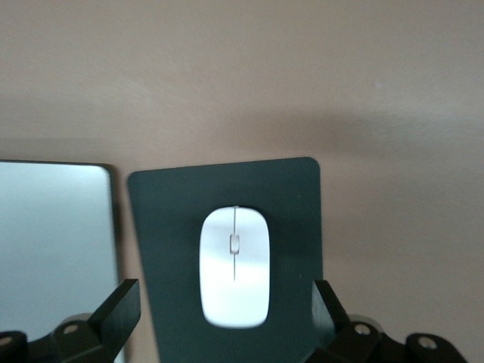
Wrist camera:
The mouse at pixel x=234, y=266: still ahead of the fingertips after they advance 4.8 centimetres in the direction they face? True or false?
true
